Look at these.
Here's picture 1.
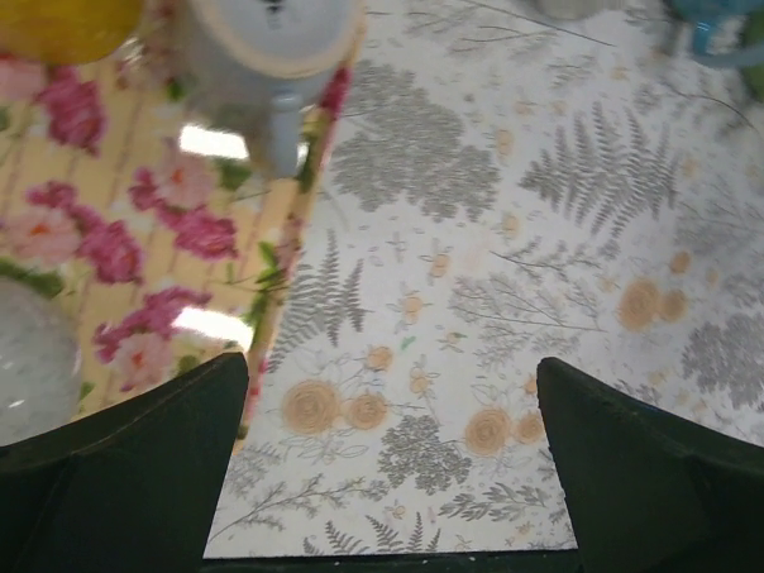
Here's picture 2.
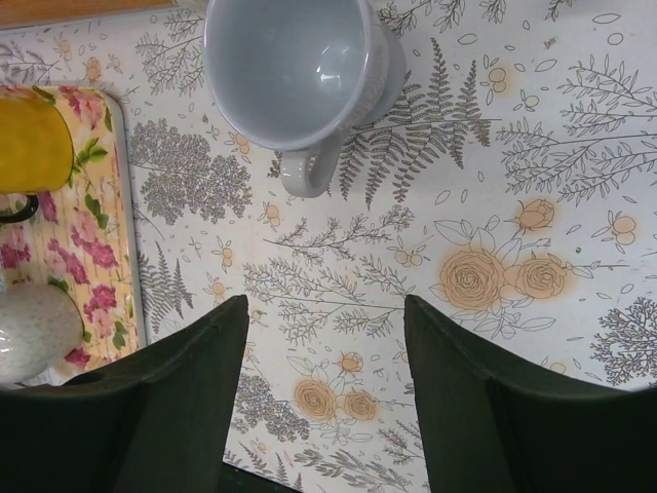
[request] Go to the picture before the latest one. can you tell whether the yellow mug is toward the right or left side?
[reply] left
